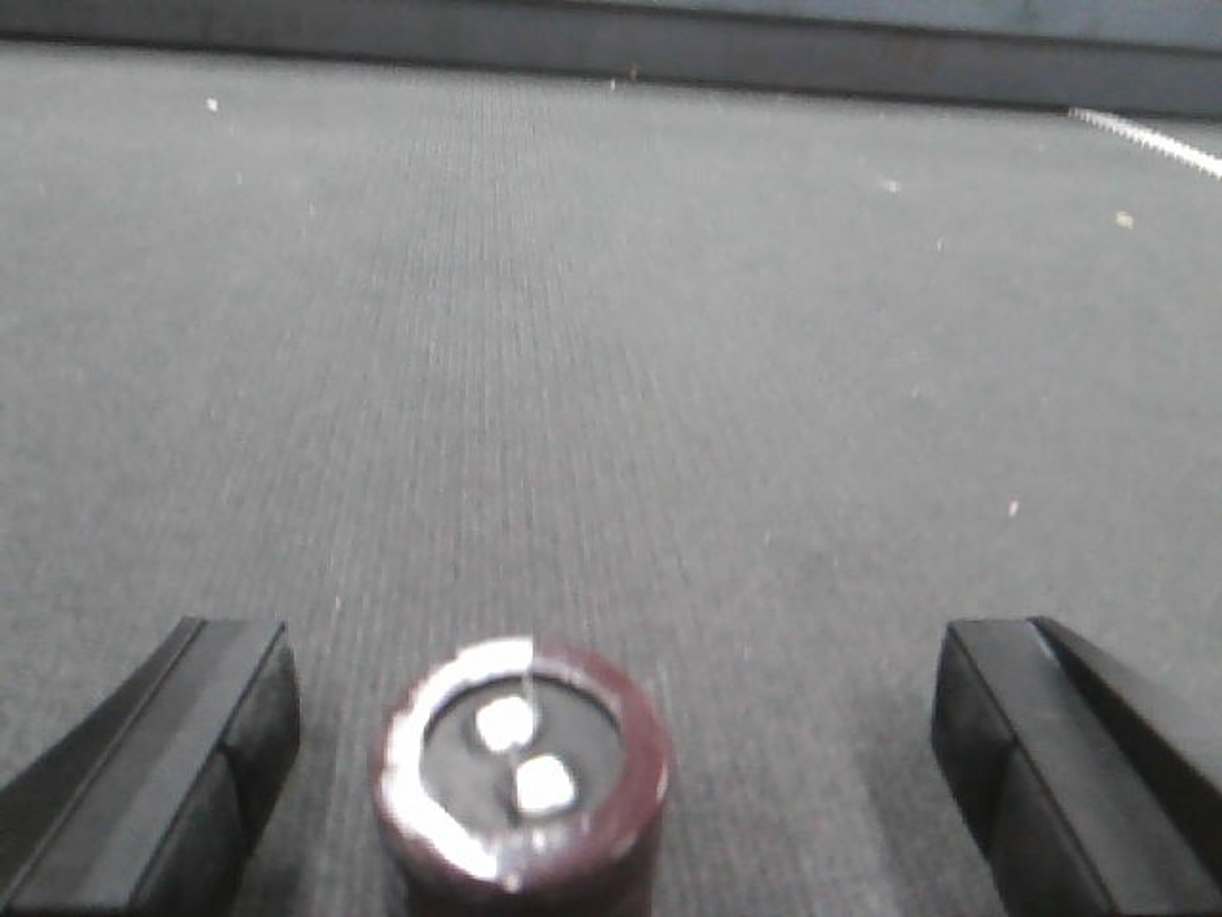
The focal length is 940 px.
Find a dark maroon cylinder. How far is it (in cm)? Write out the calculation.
Pixel: (522, 772)
Edge pixels: (373, 777), (669, 777)
Apparent size = 669 − 373 = 296 px
Real size ≈ 2.9 cm
Depth = focal length × real size / apparent size = 940 × 2.9 / 296 = 9.2 cm
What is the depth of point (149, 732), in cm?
9.0
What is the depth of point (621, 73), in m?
0.554
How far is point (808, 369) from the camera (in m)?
0.269
